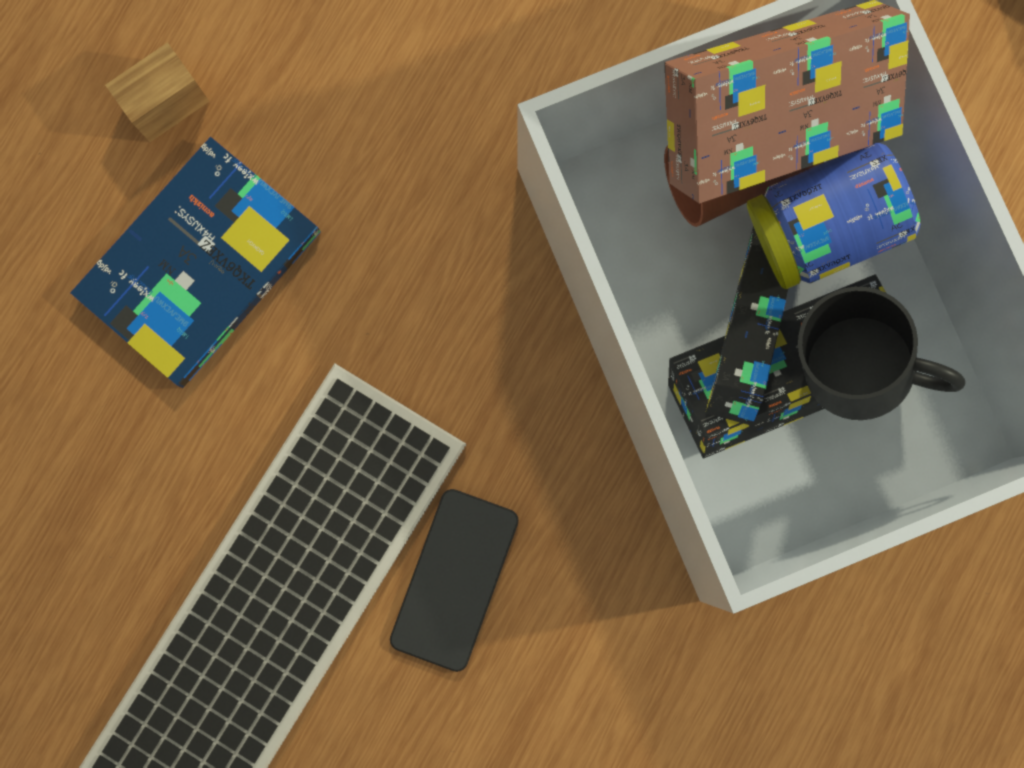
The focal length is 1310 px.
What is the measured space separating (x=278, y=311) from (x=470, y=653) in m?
0.33

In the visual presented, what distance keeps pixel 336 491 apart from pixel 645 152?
0.39m

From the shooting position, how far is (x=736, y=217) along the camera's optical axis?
112.5 centimetres

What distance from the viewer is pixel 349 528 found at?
1.08m

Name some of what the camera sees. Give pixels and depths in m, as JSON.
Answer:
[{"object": "mug", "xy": [865, 354], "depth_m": 1.009}, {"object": "block", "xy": [157, 92], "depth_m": 1.087}]

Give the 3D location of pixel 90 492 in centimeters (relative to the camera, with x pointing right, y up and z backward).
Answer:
(-35.5, -9.1, -110.3)

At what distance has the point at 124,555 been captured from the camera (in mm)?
1097

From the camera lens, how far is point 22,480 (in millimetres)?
1104

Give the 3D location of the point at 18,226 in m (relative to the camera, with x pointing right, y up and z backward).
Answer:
(-0.426, 0.136, -1.129)

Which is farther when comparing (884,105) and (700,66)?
(884,105)

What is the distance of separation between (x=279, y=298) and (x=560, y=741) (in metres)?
0.44

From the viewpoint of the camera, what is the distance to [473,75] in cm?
114.3

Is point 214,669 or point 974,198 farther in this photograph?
point 214,669

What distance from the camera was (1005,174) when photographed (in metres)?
1.13

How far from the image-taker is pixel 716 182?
3.048 ft

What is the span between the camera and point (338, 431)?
1.09 meters

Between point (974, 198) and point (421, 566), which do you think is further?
point (421, 566)

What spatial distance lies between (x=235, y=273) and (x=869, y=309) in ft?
1.70
